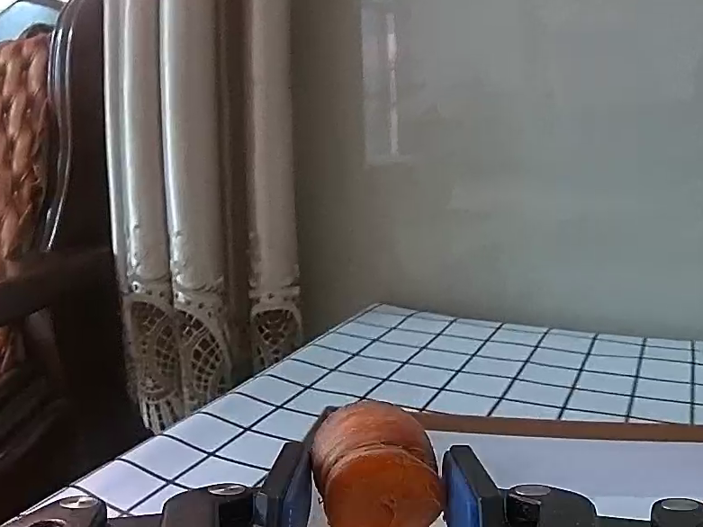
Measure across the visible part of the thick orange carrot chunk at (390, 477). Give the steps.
Actual size ≈ 2.4 cm
Opposite edges: (320, 494), (438, 467)
Size in the image = sqrt((438 - 320)^2 + (494 - 467)^2) = 121 px
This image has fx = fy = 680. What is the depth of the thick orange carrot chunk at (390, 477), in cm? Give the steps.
Distance = focal length * actual size / size in the image = 680 * 2.4 / 121 = 13.5 cm
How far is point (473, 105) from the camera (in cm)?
65.4
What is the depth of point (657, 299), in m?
0.61
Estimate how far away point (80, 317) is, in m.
0.71
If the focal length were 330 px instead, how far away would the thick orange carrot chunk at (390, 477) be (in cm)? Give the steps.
Distance = focal length * actual size / size in the image = 330 * 2.4 / 121 = 6.5 cm
